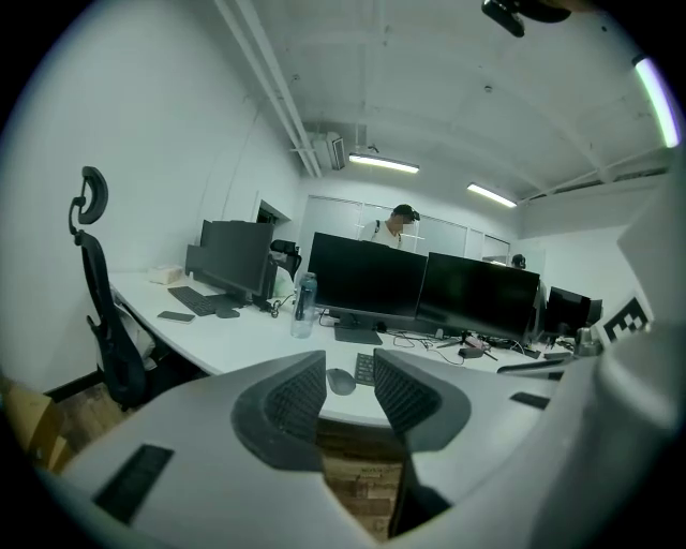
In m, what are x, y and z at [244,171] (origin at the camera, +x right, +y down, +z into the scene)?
(-1.264, -1.257, 1.615)

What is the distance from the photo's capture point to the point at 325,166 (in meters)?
3.134

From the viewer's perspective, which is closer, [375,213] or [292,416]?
[292,416]

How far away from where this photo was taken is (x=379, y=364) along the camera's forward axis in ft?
0.327

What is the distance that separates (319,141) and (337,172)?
0.876 m

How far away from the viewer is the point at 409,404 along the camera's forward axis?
0.225ft

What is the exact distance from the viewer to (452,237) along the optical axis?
3.068 metres

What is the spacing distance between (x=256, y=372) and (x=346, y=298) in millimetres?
638

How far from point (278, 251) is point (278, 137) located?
6.100 feet

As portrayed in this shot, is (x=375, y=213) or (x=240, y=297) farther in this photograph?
(x=375, y=213)

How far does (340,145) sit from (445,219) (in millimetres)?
2563

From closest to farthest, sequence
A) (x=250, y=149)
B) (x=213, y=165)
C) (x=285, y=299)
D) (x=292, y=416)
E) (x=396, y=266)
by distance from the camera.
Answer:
(x=292, y=416) < (x=396, y=266) < (x=285, y=299) < (x=213, y=165) < (x=250, y=149)

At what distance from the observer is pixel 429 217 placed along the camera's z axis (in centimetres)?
308.1

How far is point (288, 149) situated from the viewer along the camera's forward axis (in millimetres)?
2395

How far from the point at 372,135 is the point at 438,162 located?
152.4 centimetres

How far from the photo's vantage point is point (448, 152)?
2431mm

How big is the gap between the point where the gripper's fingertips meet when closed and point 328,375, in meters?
0.366

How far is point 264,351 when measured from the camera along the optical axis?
1.493 feet

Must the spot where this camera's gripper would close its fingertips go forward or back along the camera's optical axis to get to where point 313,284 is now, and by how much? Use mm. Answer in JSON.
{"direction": "forward", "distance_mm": 495}

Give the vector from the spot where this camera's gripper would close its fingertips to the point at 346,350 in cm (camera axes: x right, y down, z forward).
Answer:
(-1.0, 24.3, 47.2)

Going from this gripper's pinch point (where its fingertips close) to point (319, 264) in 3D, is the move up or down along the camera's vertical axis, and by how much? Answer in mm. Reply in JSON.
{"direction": "up", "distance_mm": 88}

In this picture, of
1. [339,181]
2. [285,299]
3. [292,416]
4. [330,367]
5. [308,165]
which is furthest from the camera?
[339,181]

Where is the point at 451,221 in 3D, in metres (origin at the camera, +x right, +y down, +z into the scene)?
(2.245, -1.099, 3.047)

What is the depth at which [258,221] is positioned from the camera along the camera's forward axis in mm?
2594

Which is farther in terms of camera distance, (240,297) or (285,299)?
(285,299)

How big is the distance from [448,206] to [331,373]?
3853 millimetres

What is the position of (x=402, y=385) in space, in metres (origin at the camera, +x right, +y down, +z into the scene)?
(0.031, 0.063, 0.077)
